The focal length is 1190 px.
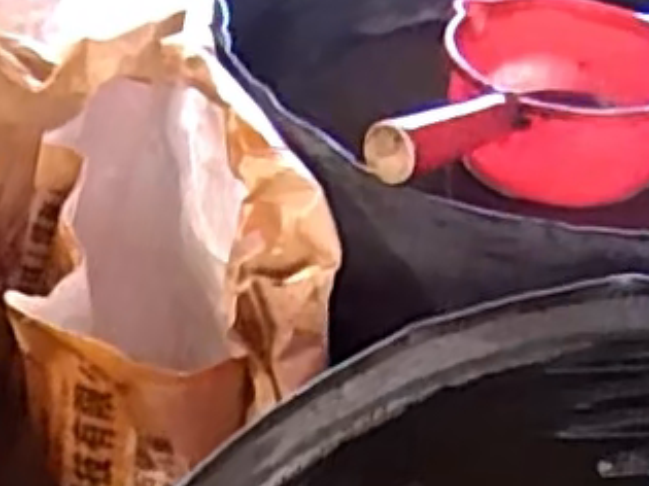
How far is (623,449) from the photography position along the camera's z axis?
543 millimetres

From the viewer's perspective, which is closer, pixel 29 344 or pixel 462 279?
pixel 462 279

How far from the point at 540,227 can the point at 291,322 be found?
0.138 meters

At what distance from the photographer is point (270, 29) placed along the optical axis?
94.7 cm

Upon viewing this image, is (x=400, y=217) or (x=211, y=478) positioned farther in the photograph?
(x=400, y=217)

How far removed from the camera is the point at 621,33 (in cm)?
77.1

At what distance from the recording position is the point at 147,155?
2.962 feet

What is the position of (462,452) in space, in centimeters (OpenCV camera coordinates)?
(6.5, 9.8, 55.6)

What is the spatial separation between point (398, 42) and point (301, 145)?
0.379 meters

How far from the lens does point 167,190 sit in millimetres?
916

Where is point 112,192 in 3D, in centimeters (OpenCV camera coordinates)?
(-16.1, -3.9, 93.4)

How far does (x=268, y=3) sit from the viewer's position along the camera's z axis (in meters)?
0.929

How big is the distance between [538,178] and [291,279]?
7.05 inches

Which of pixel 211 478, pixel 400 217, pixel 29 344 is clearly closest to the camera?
pixel 211 478

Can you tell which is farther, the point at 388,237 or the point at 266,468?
the point at 388,237

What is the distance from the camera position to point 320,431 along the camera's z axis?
1.810 feet

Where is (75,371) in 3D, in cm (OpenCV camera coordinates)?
(-13.9, 7.2, 69.5)

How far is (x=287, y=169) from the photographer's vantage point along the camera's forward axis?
0.642 metres

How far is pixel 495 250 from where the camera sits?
0.619m

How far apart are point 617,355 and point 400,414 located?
11.1cm

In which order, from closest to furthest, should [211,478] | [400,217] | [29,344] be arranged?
[211,478] → [400,217] → [29,344]

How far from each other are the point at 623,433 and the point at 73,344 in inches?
11.79

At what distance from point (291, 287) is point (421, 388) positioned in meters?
0.089
